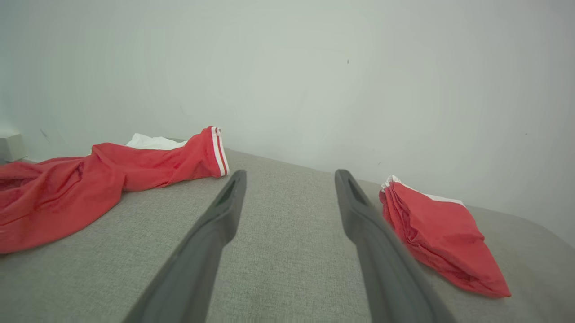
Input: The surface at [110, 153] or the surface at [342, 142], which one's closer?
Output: the surface at [110, 153]
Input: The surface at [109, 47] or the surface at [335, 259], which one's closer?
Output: the surface at [335, 259]
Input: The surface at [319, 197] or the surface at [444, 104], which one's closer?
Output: the surface at [319, 197]
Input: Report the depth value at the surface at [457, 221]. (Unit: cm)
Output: 32.2 cm
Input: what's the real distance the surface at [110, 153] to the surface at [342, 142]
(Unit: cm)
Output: 53.4 cm
